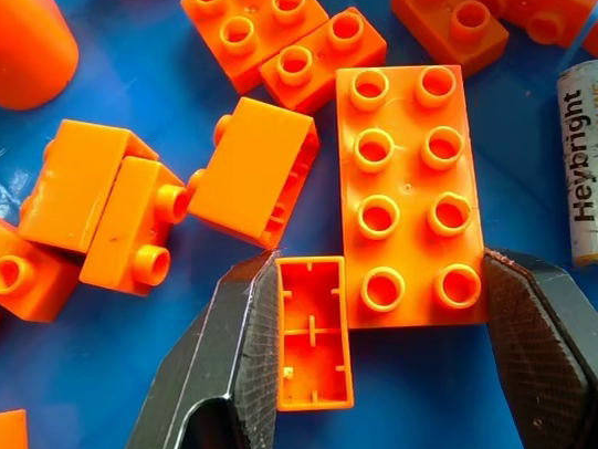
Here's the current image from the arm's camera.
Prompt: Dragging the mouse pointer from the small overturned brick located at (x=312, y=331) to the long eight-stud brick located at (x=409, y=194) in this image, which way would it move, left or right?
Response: right

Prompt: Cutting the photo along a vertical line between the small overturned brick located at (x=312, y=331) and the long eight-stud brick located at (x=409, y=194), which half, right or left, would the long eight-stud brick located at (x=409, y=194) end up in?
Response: right

